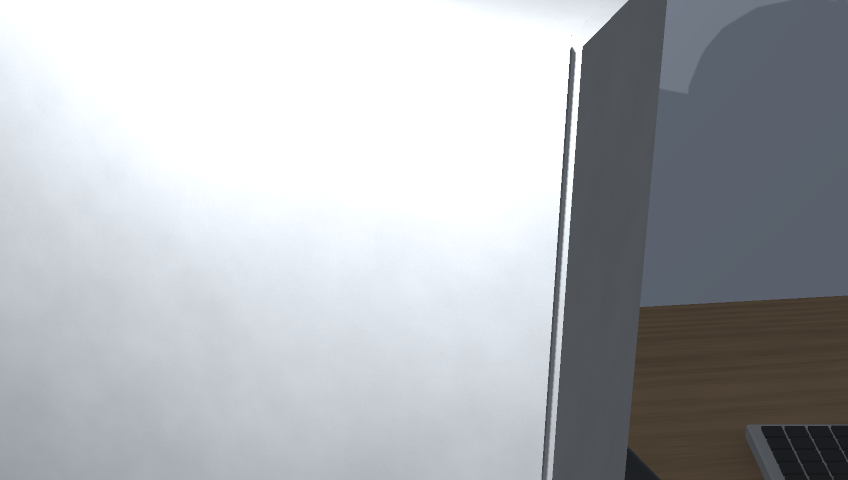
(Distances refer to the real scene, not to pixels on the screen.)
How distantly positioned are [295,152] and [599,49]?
5.91 inches

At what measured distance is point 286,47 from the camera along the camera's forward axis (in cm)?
80.8

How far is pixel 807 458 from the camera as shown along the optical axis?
1.366 metres

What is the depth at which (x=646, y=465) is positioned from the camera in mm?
1336

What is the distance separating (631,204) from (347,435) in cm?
19.2

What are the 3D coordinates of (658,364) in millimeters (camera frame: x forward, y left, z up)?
(1541, -205, -109)

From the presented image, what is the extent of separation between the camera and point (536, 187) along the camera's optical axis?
2.594ft

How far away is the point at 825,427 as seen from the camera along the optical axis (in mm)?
1412

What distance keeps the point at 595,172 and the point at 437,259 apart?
8.5cm

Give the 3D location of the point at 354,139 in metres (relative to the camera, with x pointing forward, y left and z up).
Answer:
(0.814, 0.032, 0.046)

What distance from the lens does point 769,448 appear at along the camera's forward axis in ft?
4.541

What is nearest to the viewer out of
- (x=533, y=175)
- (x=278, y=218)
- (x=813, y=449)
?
(x=533, y=175)

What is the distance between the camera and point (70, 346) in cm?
91.7

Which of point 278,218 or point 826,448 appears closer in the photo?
point 278,218

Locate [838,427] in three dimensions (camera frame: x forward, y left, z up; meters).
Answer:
(1.413, -0.332, -0.150)

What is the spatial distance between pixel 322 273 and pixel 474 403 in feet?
0.314

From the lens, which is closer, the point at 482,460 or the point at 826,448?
the point at 482,460

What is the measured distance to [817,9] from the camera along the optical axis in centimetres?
177.5

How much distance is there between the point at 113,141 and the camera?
86.0 cm

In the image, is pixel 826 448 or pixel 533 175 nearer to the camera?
pixel 533 175

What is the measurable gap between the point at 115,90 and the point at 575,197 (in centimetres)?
22.9

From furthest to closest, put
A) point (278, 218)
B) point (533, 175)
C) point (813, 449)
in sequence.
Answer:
point (813, 449) > point (278, 218) > point (533, 175)

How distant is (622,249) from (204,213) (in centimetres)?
21.9
